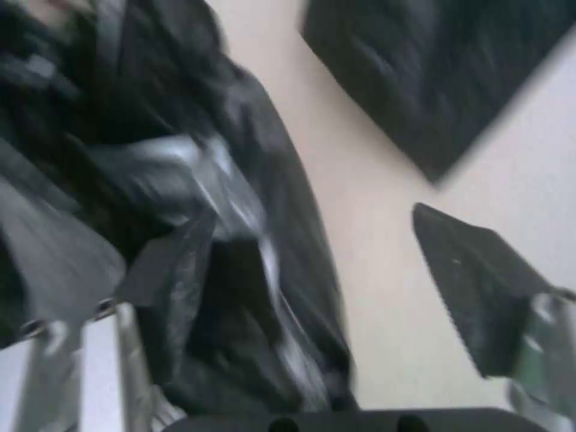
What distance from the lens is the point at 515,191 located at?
14.21 inches

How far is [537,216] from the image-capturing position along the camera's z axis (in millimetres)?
355

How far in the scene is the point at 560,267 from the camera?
1.160 ft

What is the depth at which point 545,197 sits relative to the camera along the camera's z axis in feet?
1.13

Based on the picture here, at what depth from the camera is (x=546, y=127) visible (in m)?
0.33

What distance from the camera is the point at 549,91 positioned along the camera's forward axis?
32.1 cm

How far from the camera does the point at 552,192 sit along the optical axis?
13.41 inches

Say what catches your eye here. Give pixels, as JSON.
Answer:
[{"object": "bag", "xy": [198, 198]}]
